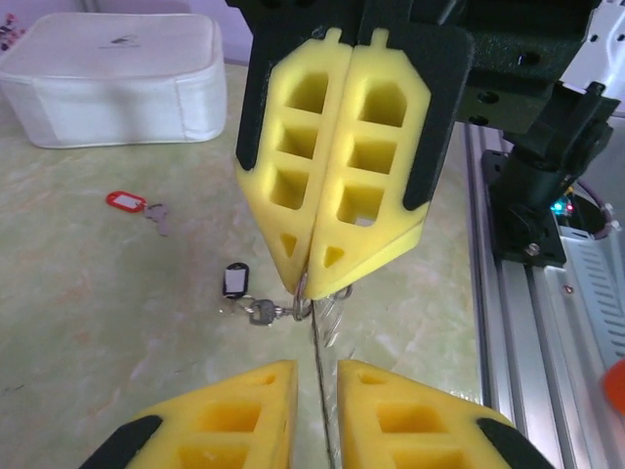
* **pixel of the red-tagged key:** [127, 201]
